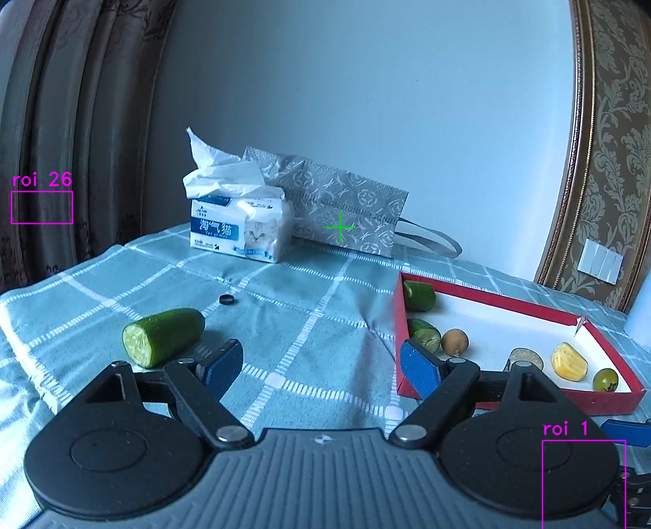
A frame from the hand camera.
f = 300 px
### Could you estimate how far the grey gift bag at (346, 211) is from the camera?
50.5 cm

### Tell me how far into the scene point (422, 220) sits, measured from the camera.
76.6 cm

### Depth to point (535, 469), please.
4.1 cm

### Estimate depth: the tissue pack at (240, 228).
38.6 cm

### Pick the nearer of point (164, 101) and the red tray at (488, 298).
the red tray at (488, 298)

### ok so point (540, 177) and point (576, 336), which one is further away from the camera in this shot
point (540, 177)

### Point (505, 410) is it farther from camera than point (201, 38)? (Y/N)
N

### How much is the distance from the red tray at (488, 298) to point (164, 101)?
105.6 cm

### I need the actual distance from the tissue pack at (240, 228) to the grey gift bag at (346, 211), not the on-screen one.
19.4 cm

